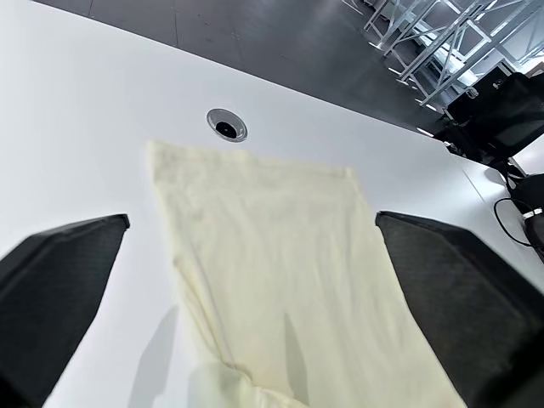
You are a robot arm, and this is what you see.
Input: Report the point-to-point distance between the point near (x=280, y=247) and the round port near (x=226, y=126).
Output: Around 18.1 cm, point to point.
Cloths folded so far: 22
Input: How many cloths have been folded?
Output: 22 cloths
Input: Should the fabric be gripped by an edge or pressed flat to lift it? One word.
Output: Edge
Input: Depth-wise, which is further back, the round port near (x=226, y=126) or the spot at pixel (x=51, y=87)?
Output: The round port near (x=226, y=126) sits farther back.
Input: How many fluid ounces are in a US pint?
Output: 16 fluid ounces
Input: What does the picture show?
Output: A cream-colored cloth lies on a white table between two dark gripper fingers, with a round hole fitting in the tabletop and metal framing in the background.
